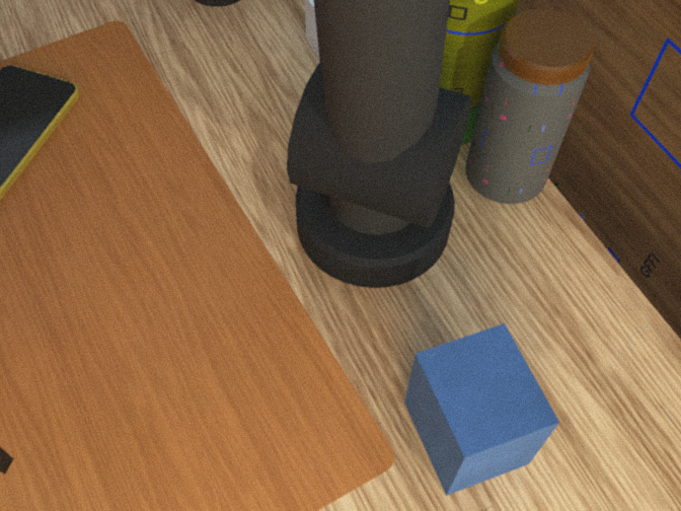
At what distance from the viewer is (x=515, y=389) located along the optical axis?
41.3cm

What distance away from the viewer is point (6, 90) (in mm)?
616

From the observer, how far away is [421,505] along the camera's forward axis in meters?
0.449

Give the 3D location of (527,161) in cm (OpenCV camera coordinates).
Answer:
(12.8, -6.4, 52.3)

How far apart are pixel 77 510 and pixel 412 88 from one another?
31.0cm

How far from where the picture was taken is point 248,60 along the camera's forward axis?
0.651m

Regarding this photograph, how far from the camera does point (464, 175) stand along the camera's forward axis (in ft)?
1.920

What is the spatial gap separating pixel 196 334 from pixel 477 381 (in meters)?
0.196

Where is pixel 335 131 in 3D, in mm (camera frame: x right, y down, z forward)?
(-3, -72, 436)

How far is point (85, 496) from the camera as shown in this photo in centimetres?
44.7

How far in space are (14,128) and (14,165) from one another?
0.039 m

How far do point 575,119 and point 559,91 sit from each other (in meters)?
0.346

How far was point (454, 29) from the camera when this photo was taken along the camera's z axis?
50.3cm

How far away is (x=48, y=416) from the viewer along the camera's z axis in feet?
1.555

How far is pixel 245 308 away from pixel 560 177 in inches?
18.94

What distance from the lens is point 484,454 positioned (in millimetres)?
402

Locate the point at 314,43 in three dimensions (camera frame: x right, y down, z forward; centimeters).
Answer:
(-2.2, -18.3, 64.8)
